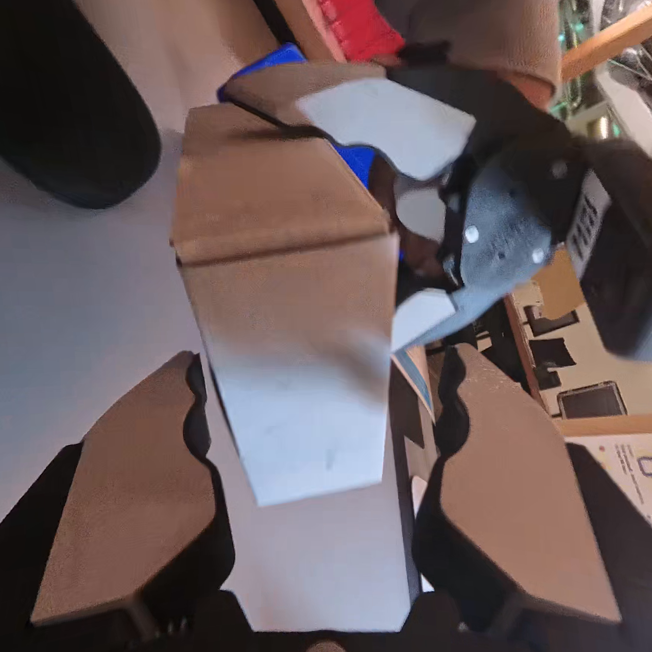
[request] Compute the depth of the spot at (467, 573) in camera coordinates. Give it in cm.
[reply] 6.2
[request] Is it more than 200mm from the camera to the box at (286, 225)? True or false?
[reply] False
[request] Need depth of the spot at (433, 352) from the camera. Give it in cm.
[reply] 309.4
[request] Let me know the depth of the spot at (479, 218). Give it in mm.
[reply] 190
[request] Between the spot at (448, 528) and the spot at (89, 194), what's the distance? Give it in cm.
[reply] 26.6
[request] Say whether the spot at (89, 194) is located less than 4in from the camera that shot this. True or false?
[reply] False
